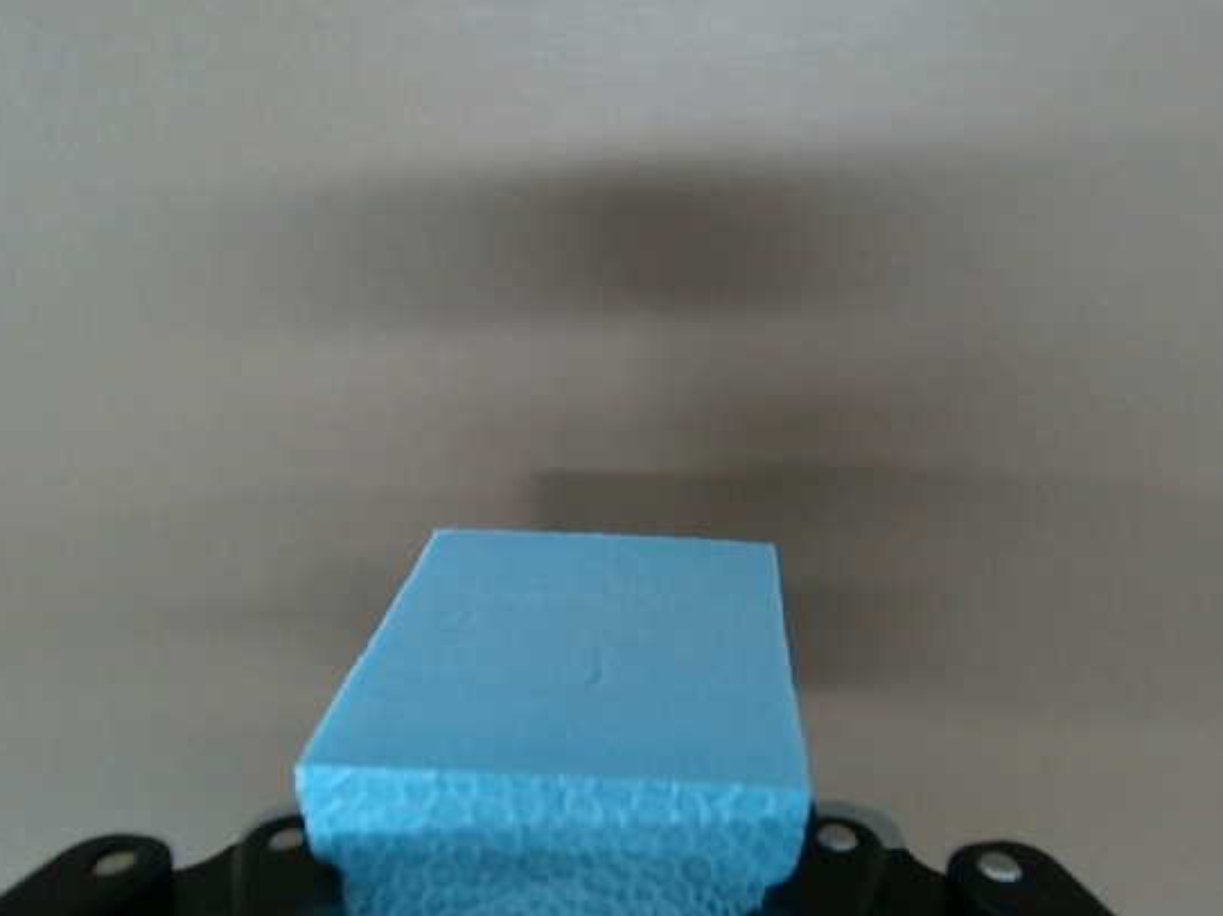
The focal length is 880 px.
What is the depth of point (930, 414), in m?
0.192
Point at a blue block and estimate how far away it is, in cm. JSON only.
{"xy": [556, 756], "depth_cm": 10.7}
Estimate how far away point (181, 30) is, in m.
0.173
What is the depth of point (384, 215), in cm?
18.4
